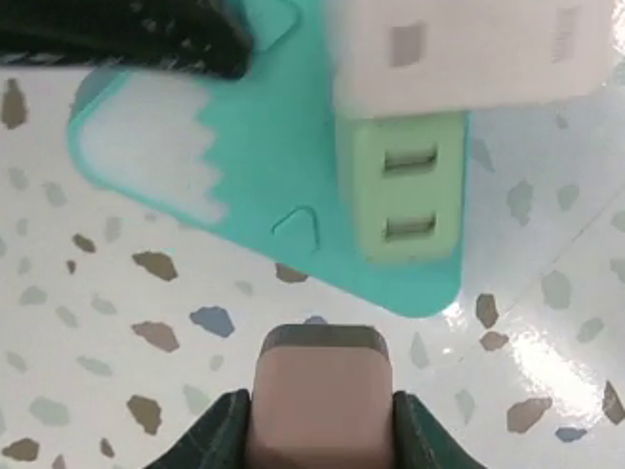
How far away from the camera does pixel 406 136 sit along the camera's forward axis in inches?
6.44

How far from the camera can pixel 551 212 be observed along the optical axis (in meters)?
0.27

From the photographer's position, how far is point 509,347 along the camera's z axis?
0.928 ft

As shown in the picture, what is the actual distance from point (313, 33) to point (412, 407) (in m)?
0.11

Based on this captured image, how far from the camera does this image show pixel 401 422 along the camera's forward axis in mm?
122

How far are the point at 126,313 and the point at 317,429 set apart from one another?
0.680ft

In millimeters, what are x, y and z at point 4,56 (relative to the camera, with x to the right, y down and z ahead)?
(-69, -40, 175)

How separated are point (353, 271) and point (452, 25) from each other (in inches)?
3.88

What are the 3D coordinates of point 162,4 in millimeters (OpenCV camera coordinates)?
(-35, -53, 183)

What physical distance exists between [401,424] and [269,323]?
7.19 inches

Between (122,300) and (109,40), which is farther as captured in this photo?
(122,300)

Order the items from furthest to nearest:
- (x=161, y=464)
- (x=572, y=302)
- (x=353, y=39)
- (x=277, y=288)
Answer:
(x=277, y=288)
(x=572, y=302)
(x=353, y=39)
(x=161, y=464)

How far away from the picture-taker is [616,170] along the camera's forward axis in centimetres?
26.0

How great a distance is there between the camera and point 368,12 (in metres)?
0.15

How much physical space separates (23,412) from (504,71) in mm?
273

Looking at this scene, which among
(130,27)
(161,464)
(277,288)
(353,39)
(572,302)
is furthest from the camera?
(277,288)

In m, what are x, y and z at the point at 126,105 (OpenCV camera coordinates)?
(-0.049, -0.033, 0.203)

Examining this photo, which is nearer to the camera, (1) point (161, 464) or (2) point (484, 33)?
(1) point (161, 464)

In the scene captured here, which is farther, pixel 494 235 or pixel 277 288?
pixel 277 288

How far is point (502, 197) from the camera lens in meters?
0.27

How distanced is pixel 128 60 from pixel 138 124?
21 mm

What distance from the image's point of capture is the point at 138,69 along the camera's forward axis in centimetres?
19.9

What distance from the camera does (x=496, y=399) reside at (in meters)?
0.29
